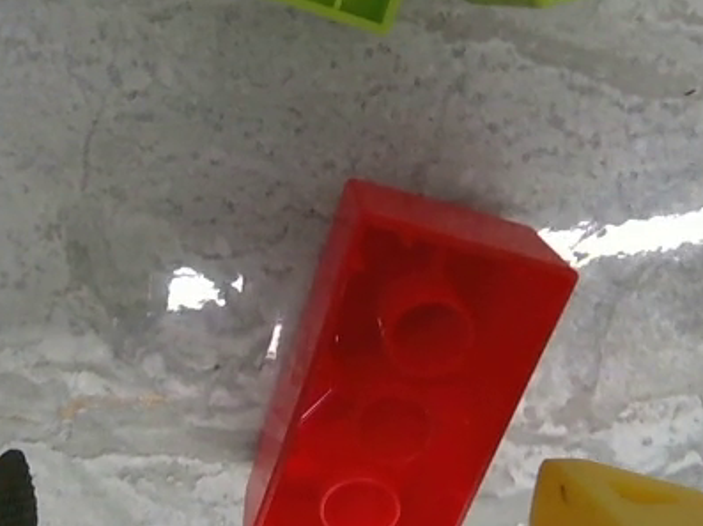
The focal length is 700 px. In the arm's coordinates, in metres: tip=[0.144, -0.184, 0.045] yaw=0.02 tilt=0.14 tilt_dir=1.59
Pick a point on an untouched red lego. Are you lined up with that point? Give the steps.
Untouched red lego: pixel (409, 395)
Spot straight below the gripper: (276, 442)
Gap right in the image ≈ 0.020 m
Gap up in the image ≈ 0.008 m
Image right, in the arm's axes = (cos(yaw), sin(yaw)) = (cos(0.02), sin(0.02)) = (1.000, 0.020)
Image up, in the arm's axes = (-sin(yaw), cos(yaw)) = (-0.020, 1.000)
Move = gap right · image right + gap up · image up = 0.020 · (1.000, 0.020) + 0.008 · (-0.020, 1.000) = (0.020, 0.008) m
Target = tip + move = (0.144, -0.184) + (0.020, 0.008) = (0.164, -0.176) m
Distance to move = √(0.020² + 0.008²) = 0.022 m
Lined up (within 0.02 m)? 0.022 ≥ 0.02, so no
